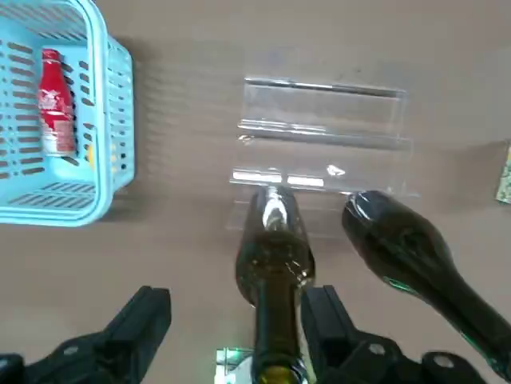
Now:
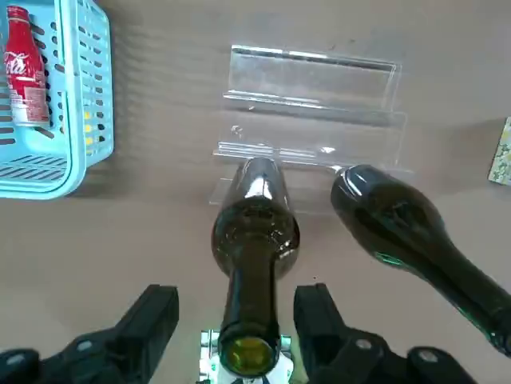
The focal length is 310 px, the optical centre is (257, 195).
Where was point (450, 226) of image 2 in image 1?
[459, 245]
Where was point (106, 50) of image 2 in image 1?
[129, 85]
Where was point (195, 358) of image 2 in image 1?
[210, 375]
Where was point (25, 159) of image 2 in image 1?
[53, 186]
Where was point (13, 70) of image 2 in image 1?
[45, 106]
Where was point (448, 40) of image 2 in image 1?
[450, 68]
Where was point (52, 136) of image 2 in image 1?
[77, 164]
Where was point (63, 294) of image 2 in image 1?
[84, 312]
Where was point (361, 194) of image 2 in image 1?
[370, 220]
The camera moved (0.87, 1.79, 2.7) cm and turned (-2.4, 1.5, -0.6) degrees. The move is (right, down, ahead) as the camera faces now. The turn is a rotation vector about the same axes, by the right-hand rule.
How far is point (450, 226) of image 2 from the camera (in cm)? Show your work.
Match in image 1: (459, 245)
Lens distortion: small
Corrected for the turn = (459, 245) rotated by (2.4, -1.5, 0.6) degrees = (446, 233)
Disparity in y = 233 - 226 = 7 px, too small to triangulate
Estimated depth: about 61.6 cm
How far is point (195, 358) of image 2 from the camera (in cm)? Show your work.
Match in image 1: (210, 375)
Lens distortion: small
Corrected for the turn = (210, 375) rotated by (2.4, -1.5, 0.6) degrees = (201, 358)
Disparity in x = 201 - 195 = 6 px, too small to triangulate
Estimated depth: about 69.8 cm
